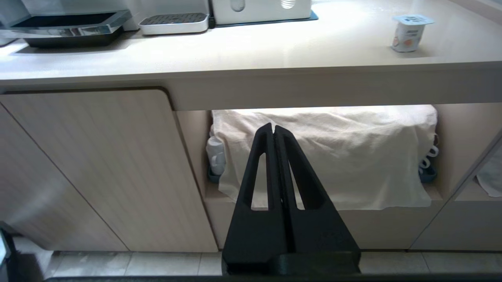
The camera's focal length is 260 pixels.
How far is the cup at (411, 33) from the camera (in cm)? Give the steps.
Real size ≈ 7.5 cm
Endpoints: (410, 51), (414, 14)
Size in pixels = √((414 - 410)² + (51 - 14)²) = 37 px
Distance = focal length · real size / size in pixels = 260 · 7.5 / 37 = 52.7 cm
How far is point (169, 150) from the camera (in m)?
0.692
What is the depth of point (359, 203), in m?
0.858
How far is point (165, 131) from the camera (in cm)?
64.3
